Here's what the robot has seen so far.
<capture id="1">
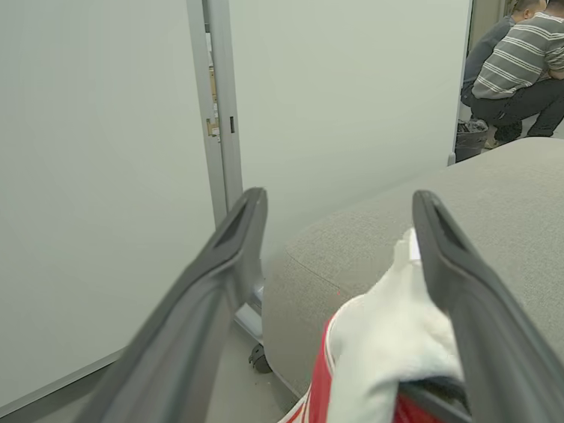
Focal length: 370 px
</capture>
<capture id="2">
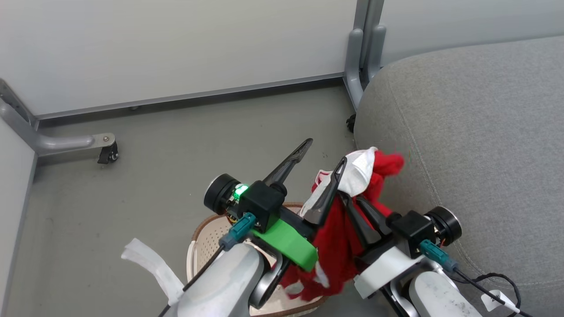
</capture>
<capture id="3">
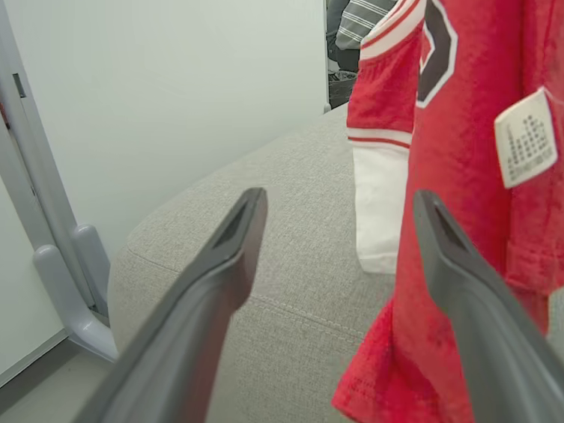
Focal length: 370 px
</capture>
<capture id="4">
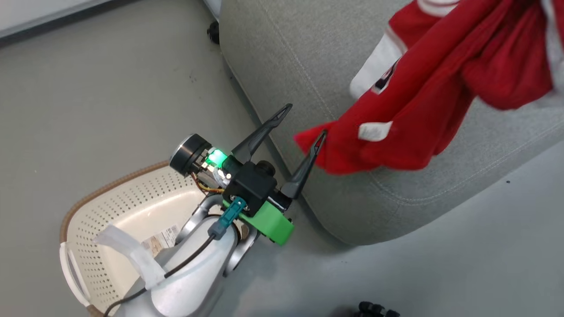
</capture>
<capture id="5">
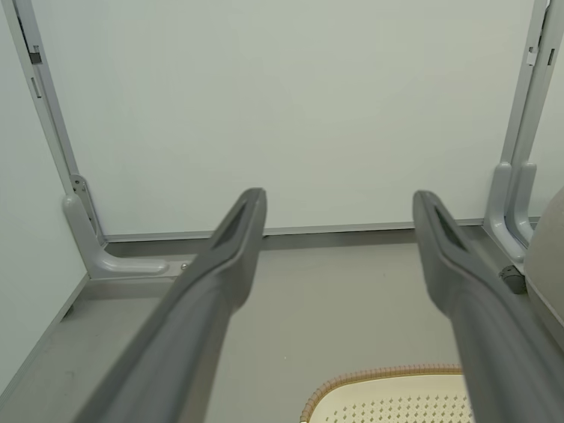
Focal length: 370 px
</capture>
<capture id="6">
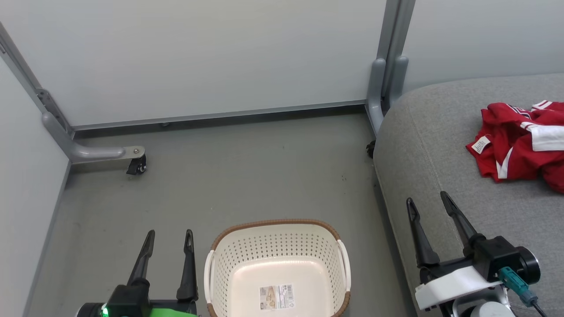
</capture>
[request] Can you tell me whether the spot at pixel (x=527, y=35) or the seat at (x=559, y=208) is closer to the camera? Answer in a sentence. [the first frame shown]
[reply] In the comparison between the spot at pixel (x=527, y=35) and the seat at (x=559, y=208), the closer to the camera is the seat at (x=559, y=208).
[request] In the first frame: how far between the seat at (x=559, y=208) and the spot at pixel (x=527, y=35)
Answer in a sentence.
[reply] From the seat at (x=559, y=208) to the spot at pixel (x=527, y=35) it is 1398 mm.
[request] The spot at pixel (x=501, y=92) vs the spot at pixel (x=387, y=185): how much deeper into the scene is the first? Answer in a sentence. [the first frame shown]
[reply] The spot at pixel (x=501, y=92) is farther from the camera than the spot at pixel (x=387, y=185) by 559 mm.
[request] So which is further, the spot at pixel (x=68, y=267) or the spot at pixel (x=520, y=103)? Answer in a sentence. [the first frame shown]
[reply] Comparing the spot at pixel (x=68, y=267) with the spot at pixel (x=520, y=103), the object at greater depth is the spot at pixel (x=520, y=103).
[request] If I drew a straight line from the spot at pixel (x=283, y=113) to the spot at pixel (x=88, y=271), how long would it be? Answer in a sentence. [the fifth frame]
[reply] The distance separating the spot at pixel (x=283, y=113) and the spot at pixel (x=88, y=271) is roughly 505 mm.
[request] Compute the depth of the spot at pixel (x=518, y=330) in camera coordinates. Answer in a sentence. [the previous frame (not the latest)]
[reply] Relative to the camera, the spot at pixel (x=518, y=330) sits at a depth of 61 mm.
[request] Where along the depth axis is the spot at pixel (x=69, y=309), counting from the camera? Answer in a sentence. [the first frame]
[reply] Measured from the camera, the spot at pixel (x=69, y=309) is 690 mm away.
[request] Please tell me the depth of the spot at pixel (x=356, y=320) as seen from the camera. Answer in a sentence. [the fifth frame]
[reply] Relative to the camera, the spot at pixel (x=356, y=320) sits at a depth of 738 mm.
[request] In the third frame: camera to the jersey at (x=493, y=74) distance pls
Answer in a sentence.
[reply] The range from the camera to the jersey at (x=493, y=74) is 118 mm.
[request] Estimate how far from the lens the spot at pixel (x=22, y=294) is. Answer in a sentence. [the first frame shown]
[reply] The z-distance from the camera to the spot at pixel (x=22, y=294) is 636 mm.
